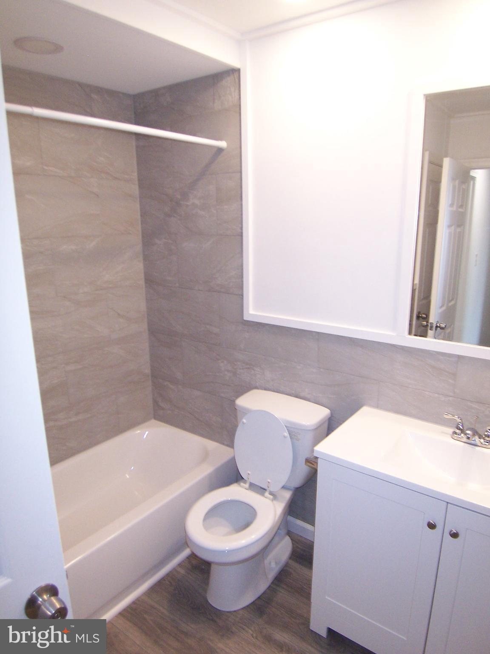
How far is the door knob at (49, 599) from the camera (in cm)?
85.5
